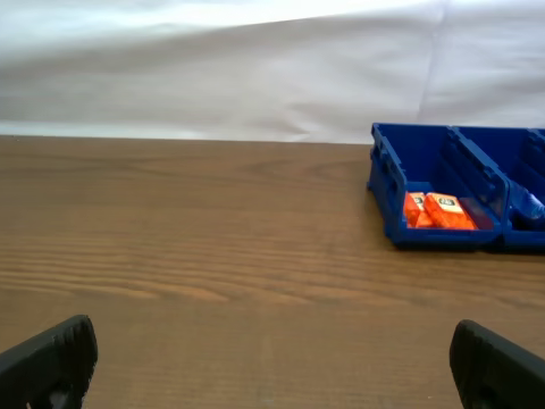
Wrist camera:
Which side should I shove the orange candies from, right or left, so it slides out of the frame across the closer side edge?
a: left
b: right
a: left
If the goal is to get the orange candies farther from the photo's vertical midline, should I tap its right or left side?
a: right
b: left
b: left
